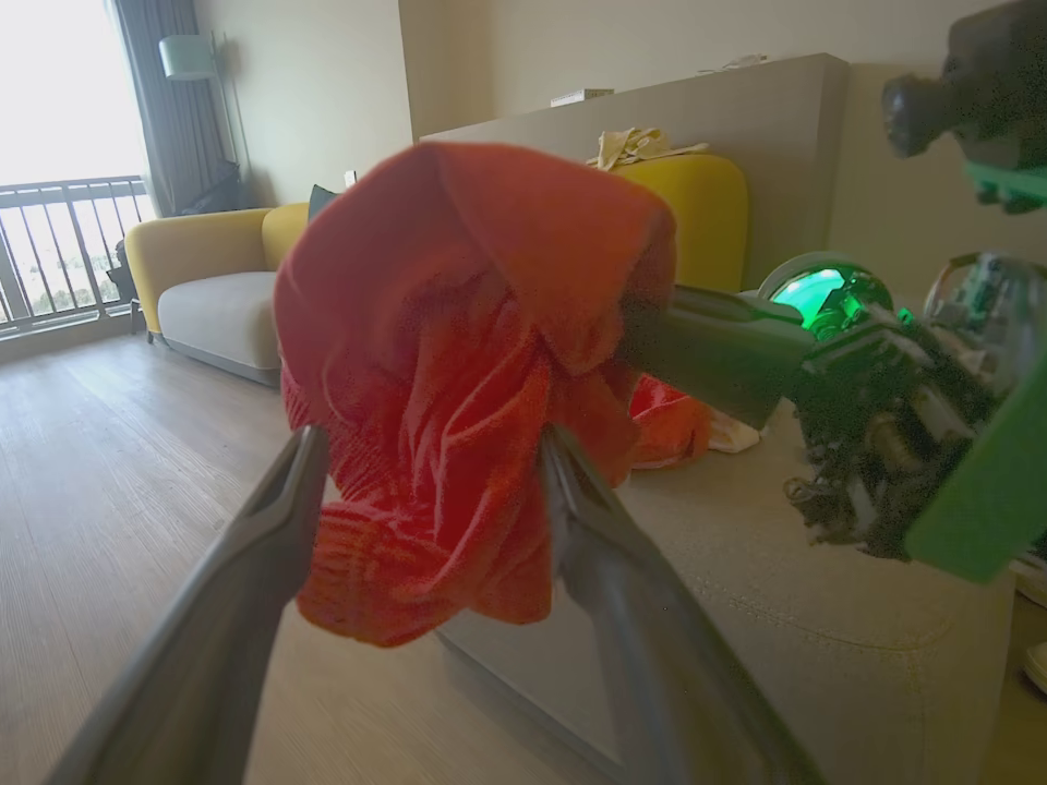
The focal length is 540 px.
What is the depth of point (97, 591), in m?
0.98
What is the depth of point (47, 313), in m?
3.11
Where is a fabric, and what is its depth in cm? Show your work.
Pixel: (176, 101)
Opposite edges: (138, 108), (211, 92)
Apparent size = sqrt((211 - 138)^2 + (108 - 92)^2) = 75 px
Physical size: about 42.7 cm
Depth = focal length * physical size / apparent size = 540 * 42.7 / 75 = 307.4 cm
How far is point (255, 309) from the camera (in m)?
1.80
